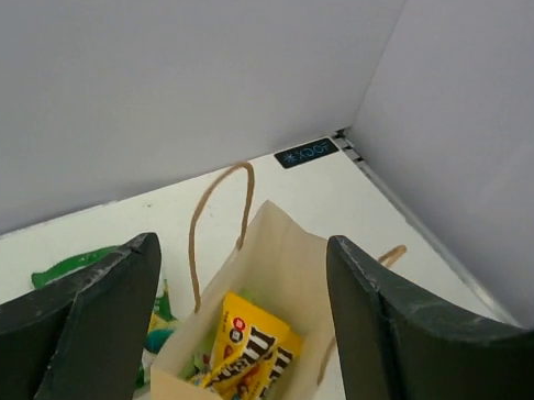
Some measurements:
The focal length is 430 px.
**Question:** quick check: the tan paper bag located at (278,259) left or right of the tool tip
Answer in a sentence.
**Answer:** Relative to my fingers, the tan paper bag is on my right.

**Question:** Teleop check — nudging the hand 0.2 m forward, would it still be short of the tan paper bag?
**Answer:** No.

